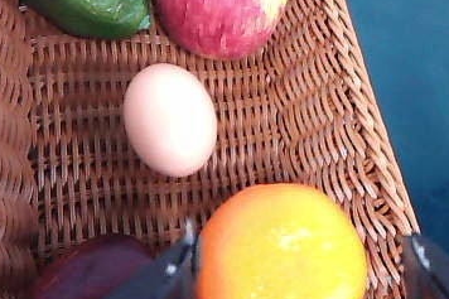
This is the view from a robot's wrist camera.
- What does the pale rounded egg measure across (cm)? Just the number.
= 4.3
- From where this photo was taken, how far away is the pale rounded egg (cm)? Just the number.
= 26.8
